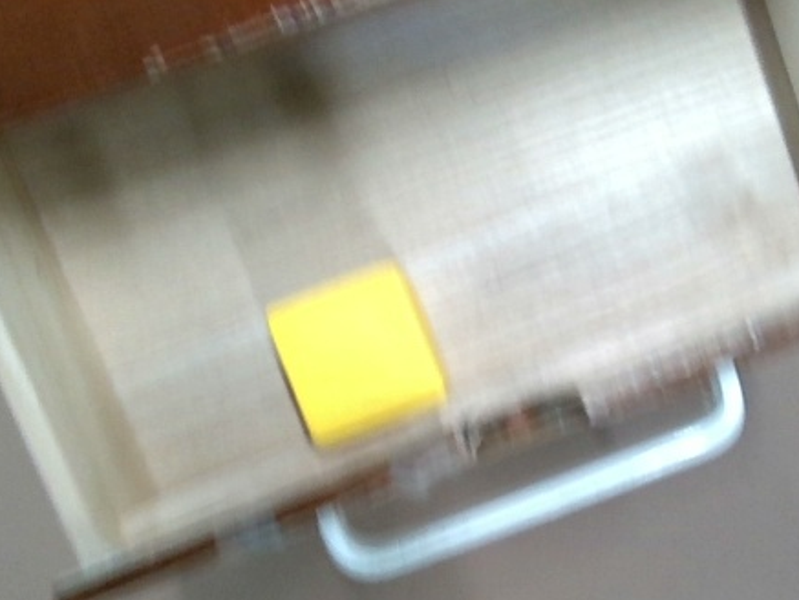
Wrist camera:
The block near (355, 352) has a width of 0.051m.
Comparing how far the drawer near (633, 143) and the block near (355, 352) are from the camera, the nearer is the block.
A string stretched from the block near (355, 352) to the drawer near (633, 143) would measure 0.143m.
